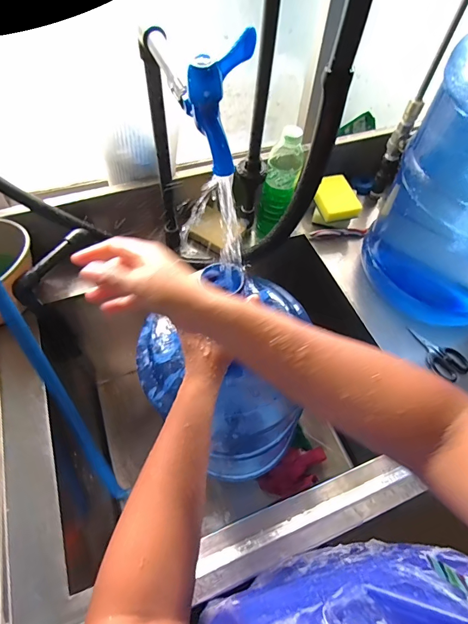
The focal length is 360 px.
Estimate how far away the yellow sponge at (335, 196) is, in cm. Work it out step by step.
Opposite edges: (324, 177), (348, 220)
Actual span ~ 9.8 cm
Span in pixels = sqrt((348 - 324)**2 + (220 - 177)**2) = 49 px
Distance = focal length * actual span / span in pixels = 360 * 9.8 / 49 = 72.0 cm
